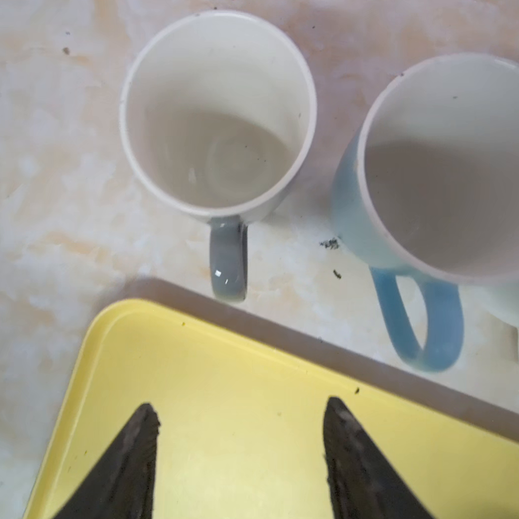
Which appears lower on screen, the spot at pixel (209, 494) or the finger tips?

the spot at pixel (209, 494)

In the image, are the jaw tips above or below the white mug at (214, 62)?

below

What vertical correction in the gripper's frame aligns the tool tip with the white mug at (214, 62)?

8.4 centimetres up

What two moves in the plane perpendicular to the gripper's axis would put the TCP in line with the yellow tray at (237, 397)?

0.3 centimetres left, 9.6 centimetres down

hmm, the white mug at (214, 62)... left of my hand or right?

left

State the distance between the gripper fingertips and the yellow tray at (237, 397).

12.8 centimetres

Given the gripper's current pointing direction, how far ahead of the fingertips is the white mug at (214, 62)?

11.2 centimetres

